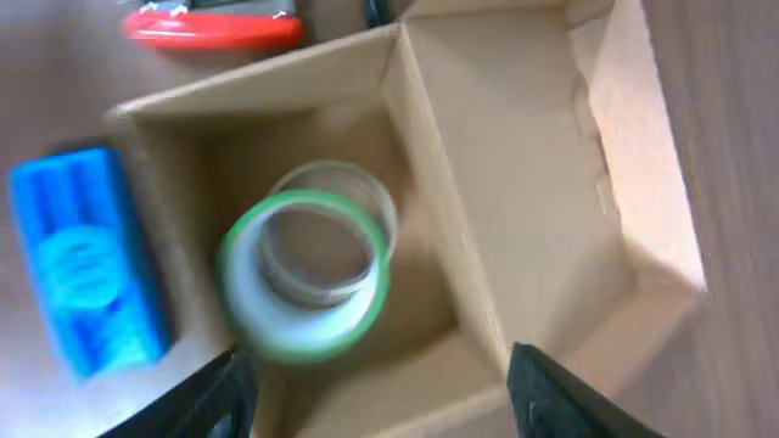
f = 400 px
Prompt: Vertically, in the gripper's view, how far is the box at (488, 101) from the jaws' center line? Give it in mm.
Response: About 39 mm up.

Prompt: In this image, is the blue case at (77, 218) less than 100 mm from the tips of the fingers?
Response: no

Prompt: how far is the box in front of gripper along the direction its pointing
Give it in mm.
Response: Looks like 156 mm.

